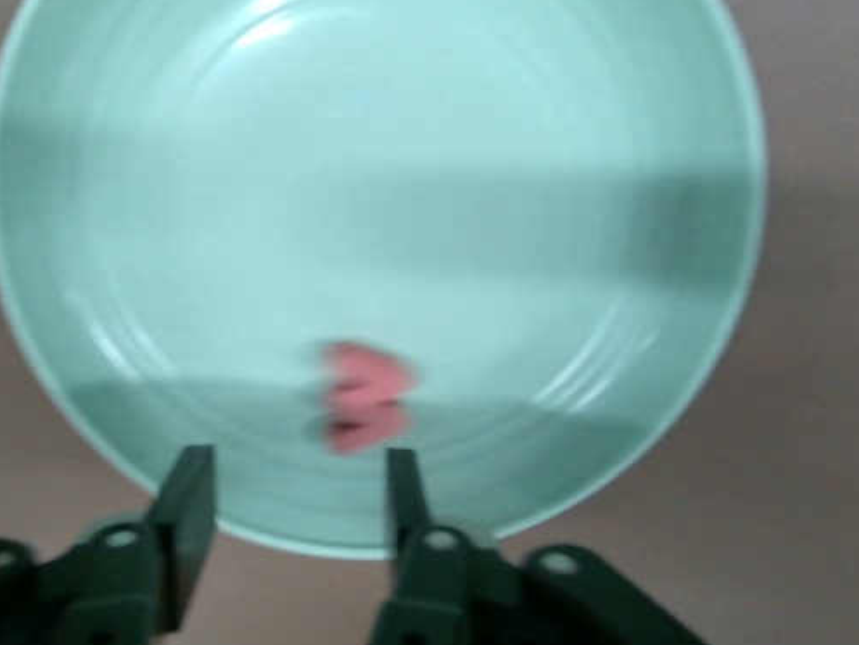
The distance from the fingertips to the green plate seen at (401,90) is 10.6cm.
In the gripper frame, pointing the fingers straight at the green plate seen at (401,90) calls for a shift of 2.6cm right and 9.9cm up.
